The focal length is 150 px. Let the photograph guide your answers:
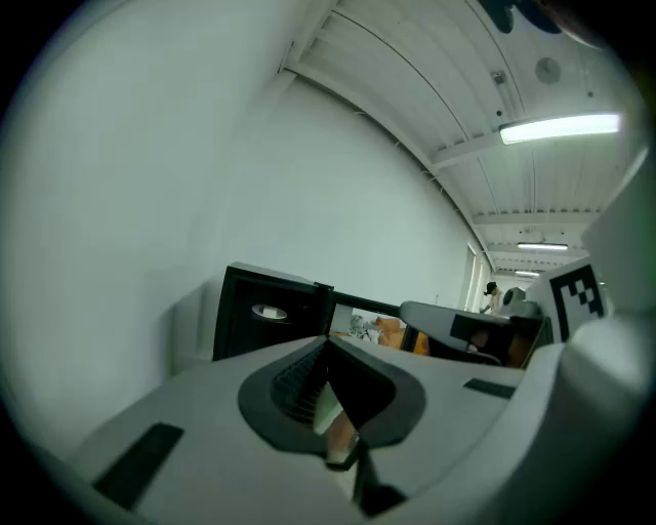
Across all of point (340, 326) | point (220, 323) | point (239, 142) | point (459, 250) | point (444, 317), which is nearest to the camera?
point (444, 317)

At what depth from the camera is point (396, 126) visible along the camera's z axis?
1.202 m

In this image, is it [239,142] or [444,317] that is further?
[239,142]

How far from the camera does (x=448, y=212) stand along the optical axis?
2.041 m

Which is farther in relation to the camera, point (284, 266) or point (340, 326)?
point (284, 266)

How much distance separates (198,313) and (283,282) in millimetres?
692

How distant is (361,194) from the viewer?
4.053 ft

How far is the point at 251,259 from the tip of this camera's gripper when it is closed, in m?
0.909

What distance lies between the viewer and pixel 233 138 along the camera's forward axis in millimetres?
754

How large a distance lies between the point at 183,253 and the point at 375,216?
1.432 meters

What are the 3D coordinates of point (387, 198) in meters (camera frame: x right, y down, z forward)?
(0.587, -0.613, 1.381)

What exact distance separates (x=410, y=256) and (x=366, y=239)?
0.663 m

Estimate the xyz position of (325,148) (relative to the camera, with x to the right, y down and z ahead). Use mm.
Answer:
(-15, -903, 1068)

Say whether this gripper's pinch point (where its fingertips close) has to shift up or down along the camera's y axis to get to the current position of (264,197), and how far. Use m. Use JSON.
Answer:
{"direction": "up", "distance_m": 0.461}

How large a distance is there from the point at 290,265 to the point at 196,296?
615mm

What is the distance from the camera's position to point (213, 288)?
783 mm

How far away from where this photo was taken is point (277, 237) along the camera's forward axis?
37.54 inches

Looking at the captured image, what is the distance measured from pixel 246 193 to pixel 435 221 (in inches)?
86.24

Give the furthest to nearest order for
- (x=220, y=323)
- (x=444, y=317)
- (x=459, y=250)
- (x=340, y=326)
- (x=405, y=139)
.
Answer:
(x=459, y=250)
(x=405, y=139)
(x=340, y=326)
(x=220, y=323)
(x=444, y=317)

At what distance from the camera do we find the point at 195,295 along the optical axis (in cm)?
73.0

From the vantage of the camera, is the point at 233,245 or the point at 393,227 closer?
the point at 233,245

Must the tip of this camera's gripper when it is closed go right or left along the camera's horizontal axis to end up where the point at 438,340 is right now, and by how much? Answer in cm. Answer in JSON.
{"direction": "right", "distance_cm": 8.7}

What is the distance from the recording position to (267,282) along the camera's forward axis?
49.1 centimetres

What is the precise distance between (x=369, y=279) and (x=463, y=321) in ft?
4.104

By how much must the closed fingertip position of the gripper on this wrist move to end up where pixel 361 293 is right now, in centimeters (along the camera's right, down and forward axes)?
(28.0, 22.1, 117.2)

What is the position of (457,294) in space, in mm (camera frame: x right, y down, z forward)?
(2474, 632, 2397)

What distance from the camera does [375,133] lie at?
4.281 feet
